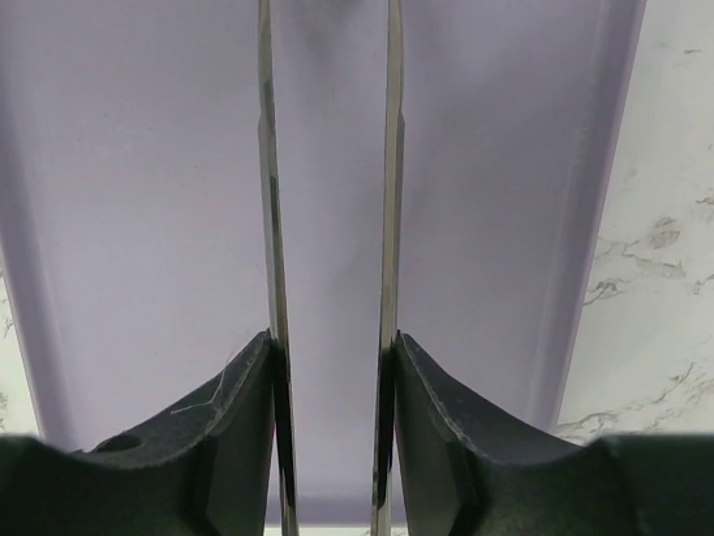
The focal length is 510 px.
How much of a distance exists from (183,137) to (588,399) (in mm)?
207

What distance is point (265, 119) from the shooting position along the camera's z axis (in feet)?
0.596

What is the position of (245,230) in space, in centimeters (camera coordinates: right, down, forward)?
(-4.3, -1.5, 19.5)

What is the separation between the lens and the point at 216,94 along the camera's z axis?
178 millimetres

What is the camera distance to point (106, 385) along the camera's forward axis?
215 millimetres

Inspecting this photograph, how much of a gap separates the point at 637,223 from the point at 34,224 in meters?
0.236

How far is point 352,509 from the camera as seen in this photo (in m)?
0.245

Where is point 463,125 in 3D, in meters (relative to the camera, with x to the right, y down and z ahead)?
(0.039, -0.052, 0.187)

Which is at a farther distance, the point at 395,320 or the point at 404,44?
the point at 395,320

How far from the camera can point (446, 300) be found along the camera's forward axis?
0.211 meters

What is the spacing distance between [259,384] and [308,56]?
118mm

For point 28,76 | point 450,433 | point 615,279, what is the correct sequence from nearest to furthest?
point 450,433 < point 28,76 < point 615,279

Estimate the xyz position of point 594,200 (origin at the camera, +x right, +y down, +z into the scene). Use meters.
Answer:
(0.091, -0.026, 0.198)

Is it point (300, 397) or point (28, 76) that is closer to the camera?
point (28, 76)

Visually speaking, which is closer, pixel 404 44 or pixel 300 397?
pixel 404 44

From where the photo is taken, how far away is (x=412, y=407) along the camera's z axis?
105mm

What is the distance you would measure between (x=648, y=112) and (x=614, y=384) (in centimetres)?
11.8

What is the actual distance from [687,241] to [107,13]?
23.4 centimetres

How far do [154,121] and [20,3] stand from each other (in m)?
0.054

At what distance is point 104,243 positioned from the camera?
7.63 inches

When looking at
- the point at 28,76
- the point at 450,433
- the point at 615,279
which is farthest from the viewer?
the point at 615,279

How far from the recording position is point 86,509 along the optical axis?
0.139 feet

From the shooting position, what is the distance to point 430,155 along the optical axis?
190 millimetres
